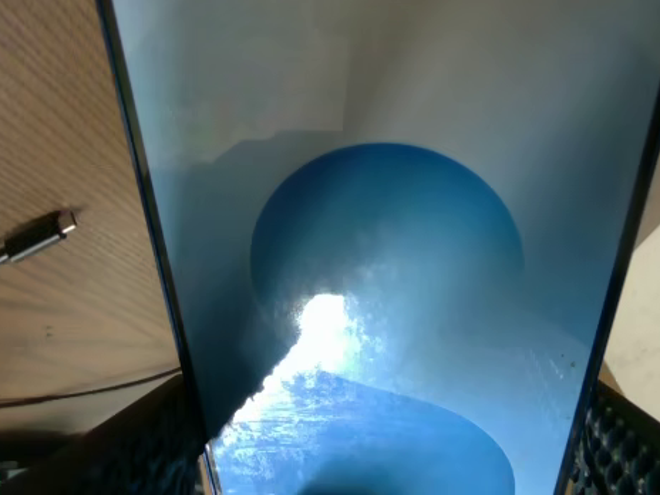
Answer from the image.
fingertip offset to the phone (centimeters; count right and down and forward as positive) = (0.2, -5.7, -0.4)
